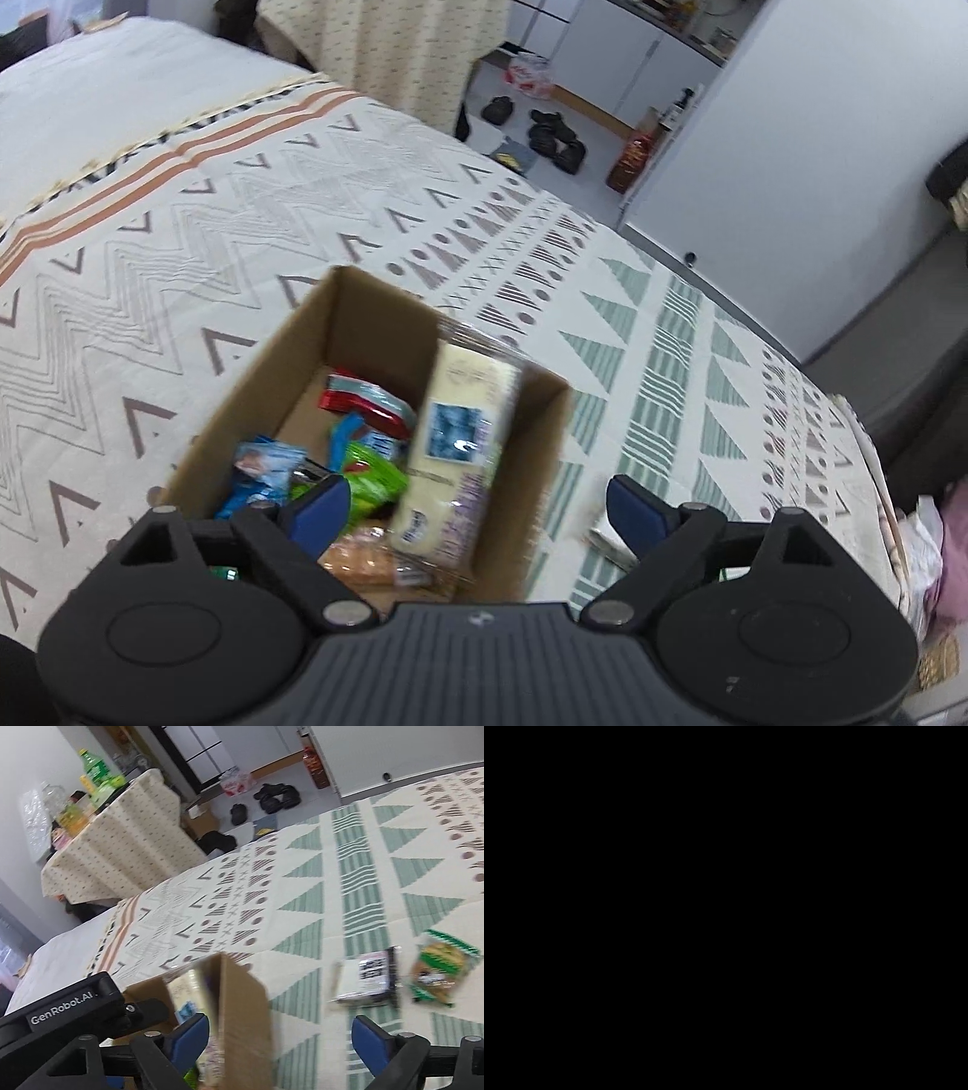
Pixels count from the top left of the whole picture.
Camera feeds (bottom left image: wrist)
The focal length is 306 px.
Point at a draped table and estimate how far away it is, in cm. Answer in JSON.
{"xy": [115, 847], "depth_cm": 81.5}
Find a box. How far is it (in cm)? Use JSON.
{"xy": [246, 1015], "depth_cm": 27.4}
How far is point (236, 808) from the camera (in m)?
1.94
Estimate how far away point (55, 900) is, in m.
1.44
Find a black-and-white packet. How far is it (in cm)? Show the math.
Pixel: (369, 981)
Opposite edges: (364, 953), (364, 1005)
Size in pixels = 1005 − 953 = 52 px
Physical size ≈ 5.2 cm
Distance = focal length × physical size ÷ size in pixels = 306 × 5.2 ÷ 52 = 30.6 cm
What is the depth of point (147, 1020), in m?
0.15
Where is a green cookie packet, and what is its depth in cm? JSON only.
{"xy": [440, 969], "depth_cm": 25.7}
